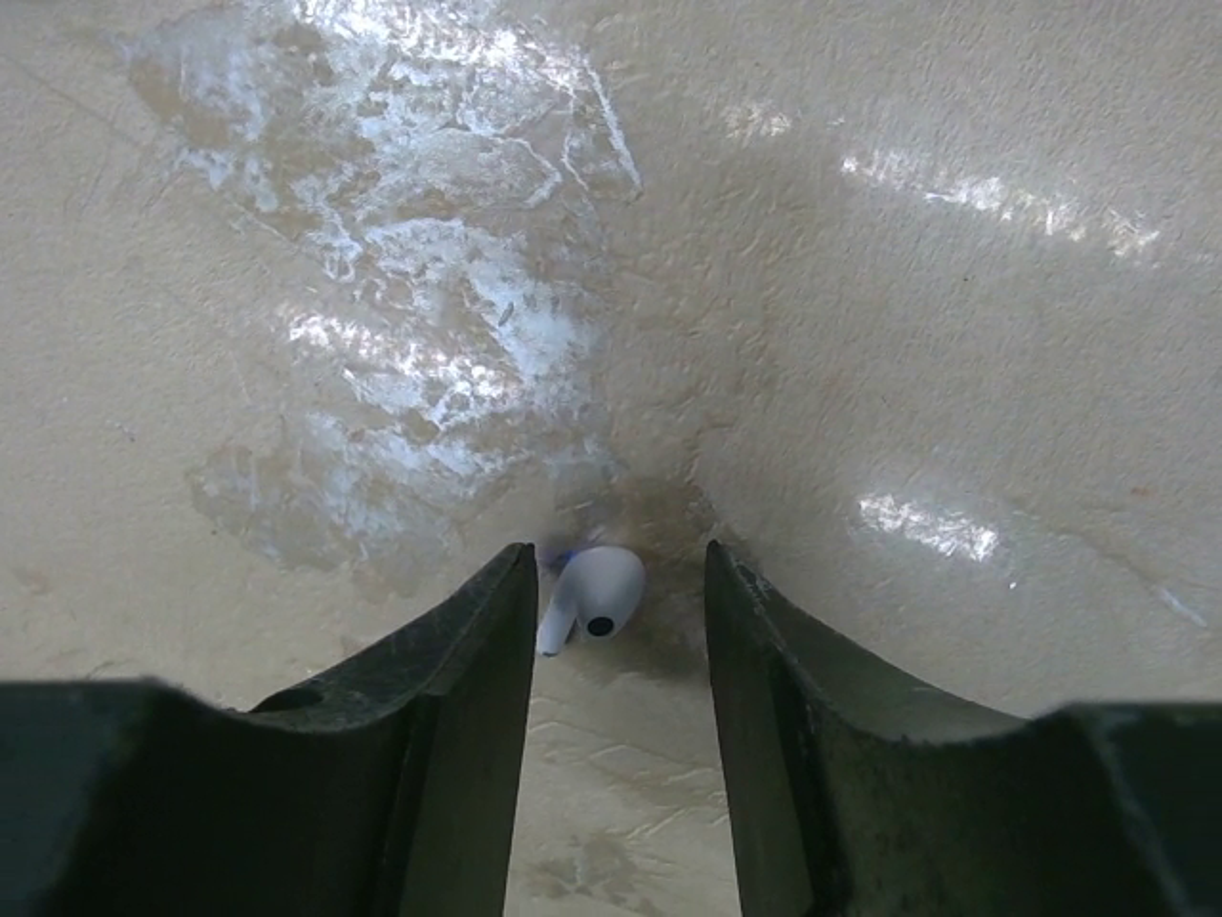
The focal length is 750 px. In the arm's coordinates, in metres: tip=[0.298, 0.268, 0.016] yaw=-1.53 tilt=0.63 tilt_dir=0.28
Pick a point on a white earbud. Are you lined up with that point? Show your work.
White earbud: at (600, 587)
Where the gripper would land if it went straight down: (622, 552)
Error right in the picture: about -0.003 m
Error up in the picture: about -0.007 m
Picture right, in the arm's axes = (cos(yaw), sin(yaw)) = (cos(-1.53), sin(-1.53)) = (0.041, -0.999)
Picture up, in the arm's axes = (-sin(yaw), cos(yaw)) = (0.999, 0.041)
Move = error right * picture right + error up * picture up = -0.003 * (0.041, -0.999) + (-0.007) * (0.999, 0.041) = (-0.007, 0.003) m
Target = tip + move = (0.298, 0.268) + (-0.007, 0.003) = (0.291, 0.271) m
Distance to move = sqrt((-0.007)^2 + 0.003^2) = 0.008 m
Lined up (within 0.02 m)? 0.008 < 0.02, so yes
